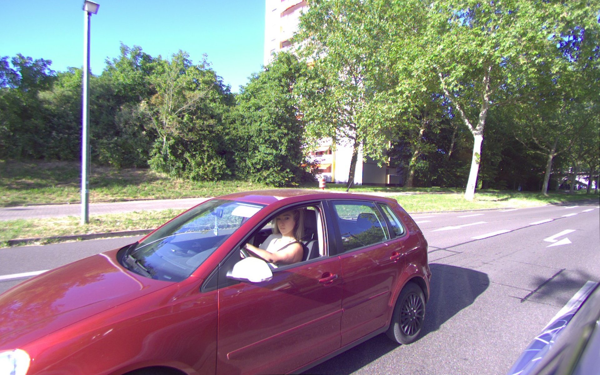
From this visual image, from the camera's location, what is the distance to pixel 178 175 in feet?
63.5

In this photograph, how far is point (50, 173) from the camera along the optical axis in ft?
53.4

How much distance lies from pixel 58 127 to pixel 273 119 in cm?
1311

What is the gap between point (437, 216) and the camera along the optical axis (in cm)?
1483

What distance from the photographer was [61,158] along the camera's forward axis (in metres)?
17.7

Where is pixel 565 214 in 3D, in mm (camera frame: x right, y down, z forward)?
(14246, 1557, 16397)

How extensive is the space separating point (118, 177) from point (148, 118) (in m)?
5.15

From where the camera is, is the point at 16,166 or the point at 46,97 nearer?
the point at 16,166

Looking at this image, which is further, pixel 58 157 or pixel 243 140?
pixel 243 140

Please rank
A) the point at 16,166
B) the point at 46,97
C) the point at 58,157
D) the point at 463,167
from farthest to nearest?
1. the point at 463,167
2. the point at 46,97
3. the point at 58,157
4. the point at 16,166

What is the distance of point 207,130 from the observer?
22.0 m

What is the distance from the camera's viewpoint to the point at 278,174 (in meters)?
22.4

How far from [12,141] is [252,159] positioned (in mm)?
13276

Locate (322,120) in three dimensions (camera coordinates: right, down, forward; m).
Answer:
(1.98, -4.57, 23.23)

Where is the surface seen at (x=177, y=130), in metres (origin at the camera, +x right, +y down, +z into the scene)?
(-7.23, -3.14, 18.90)

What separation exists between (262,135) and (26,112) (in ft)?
44.8

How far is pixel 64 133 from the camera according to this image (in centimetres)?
1789

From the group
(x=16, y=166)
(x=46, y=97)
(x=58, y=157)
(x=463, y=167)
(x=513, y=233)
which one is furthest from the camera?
(x=463, y=167)

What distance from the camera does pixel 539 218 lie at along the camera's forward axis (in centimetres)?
1455

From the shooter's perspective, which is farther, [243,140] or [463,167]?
[463,167]

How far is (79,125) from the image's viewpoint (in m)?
18.3

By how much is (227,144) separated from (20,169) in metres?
11.3

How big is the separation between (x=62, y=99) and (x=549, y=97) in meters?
32.9
